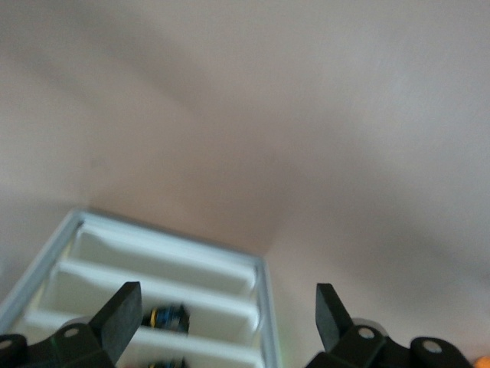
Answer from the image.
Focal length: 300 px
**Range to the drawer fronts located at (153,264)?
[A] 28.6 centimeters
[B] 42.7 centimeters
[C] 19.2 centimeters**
[B] 42.7 centimeters

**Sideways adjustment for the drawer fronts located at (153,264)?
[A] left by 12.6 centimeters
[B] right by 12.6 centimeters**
[A] left by 12.6 centimeters

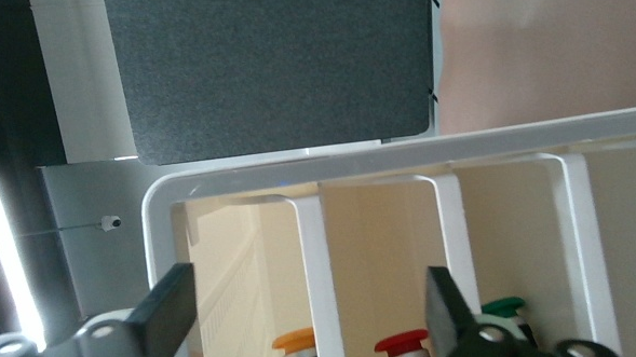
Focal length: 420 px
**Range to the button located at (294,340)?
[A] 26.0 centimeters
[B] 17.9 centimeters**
[A] 26.0 centimeters

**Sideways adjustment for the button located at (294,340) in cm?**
left by 1.6 centimeters

